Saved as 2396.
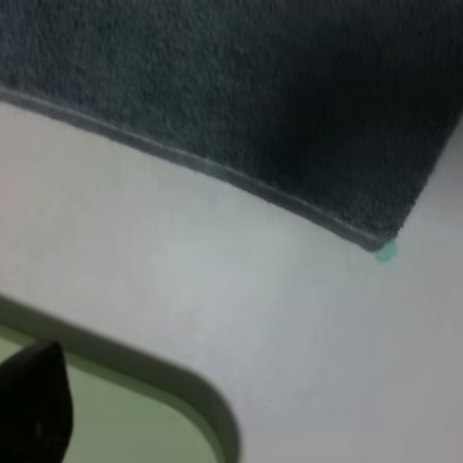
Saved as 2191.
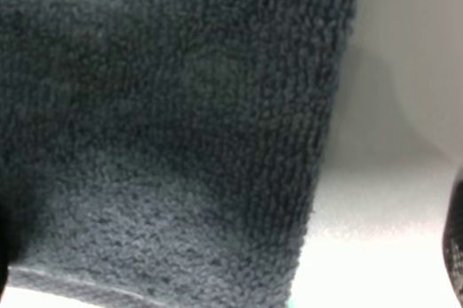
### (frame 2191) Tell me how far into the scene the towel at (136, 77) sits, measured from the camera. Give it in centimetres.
Roughly 11.0 cm.

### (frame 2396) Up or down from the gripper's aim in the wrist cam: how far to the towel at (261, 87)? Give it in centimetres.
4.3 cm up.

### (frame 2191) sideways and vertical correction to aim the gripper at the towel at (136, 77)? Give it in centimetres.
1.7 cm to the left and 3.7 cm up.

